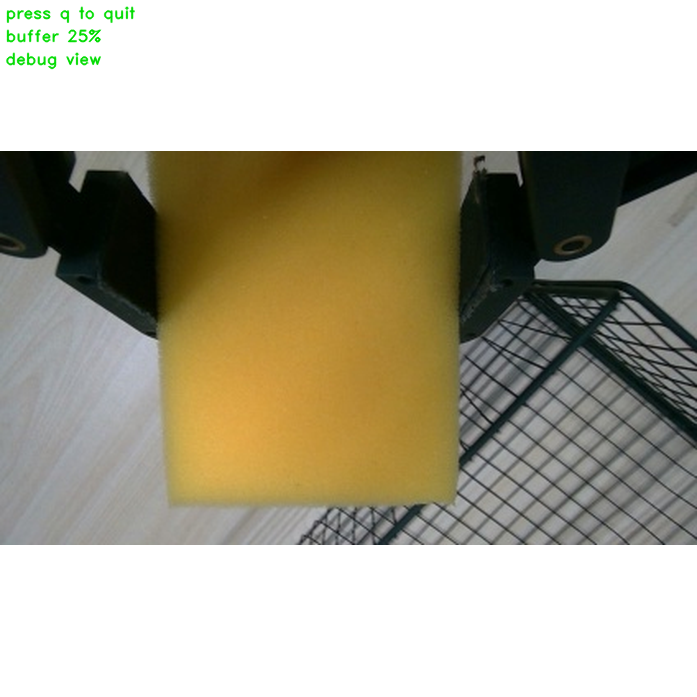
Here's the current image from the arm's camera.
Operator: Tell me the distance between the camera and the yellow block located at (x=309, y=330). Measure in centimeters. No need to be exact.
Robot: 8
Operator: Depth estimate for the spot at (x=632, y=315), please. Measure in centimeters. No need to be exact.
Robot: 19
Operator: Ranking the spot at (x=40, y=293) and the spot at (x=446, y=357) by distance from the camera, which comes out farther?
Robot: spot at (x=40, y=293)
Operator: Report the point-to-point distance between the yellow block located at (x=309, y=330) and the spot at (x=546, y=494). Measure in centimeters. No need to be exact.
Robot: 20
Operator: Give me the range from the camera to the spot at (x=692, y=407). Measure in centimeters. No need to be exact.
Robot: 19
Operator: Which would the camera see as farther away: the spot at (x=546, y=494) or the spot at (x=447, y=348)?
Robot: spot at (x=546, y=494)
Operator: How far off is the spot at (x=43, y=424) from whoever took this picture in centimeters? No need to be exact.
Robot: 21
